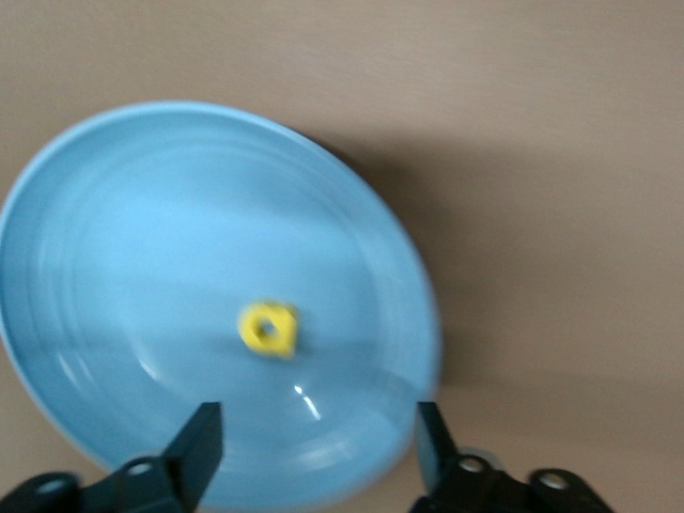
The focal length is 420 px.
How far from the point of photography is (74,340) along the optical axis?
205 millimetres

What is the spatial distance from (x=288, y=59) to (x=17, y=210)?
0.419 feet

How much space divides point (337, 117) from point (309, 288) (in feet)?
0.247

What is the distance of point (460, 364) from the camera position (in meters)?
0.200

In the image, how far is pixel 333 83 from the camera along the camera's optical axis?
165 mm

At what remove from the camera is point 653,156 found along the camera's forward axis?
0.162m

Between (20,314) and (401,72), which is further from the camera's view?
(20,314)

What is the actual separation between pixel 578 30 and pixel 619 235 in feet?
0.272

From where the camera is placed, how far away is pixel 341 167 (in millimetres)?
154

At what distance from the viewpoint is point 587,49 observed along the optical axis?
152 mm

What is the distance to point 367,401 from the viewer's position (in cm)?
19.8

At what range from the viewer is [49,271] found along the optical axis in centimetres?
19.0

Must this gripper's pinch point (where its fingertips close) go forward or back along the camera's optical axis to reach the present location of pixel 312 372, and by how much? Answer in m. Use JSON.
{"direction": "forward", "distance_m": 0.039}

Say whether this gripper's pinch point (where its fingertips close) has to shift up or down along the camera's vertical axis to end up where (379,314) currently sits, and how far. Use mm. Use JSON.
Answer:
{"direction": "up", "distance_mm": 38}

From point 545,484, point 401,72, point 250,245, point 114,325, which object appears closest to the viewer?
point 545,484

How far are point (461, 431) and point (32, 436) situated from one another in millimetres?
247

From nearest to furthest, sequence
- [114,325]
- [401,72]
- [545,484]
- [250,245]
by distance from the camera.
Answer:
[545,484]
[401,72]
[250,245]
[114,325]

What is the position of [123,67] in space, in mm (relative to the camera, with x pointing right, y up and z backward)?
(-92, 80, -170)

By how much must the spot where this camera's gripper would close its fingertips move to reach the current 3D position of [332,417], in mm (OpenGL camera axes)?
(4, -16, -42)

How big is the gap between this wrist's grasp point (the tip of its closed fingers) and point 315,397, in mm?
43

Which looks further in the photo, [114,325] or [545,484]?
[114,325]

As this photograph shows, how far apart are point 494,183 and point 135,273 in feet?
0.552

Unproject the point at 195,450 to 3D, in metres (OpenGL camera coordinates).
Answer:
(-0.047, -0.060, -0.129)

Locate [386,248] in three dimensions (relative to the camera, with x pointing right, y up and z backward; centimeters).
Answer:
(1.7, 0.5, -16.7)

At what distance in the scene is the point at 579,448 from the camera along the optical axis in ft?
0.687

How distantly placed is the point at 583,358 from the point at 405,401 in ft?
0.285

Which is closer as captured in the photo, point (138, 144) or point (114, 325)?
point (138, 144)
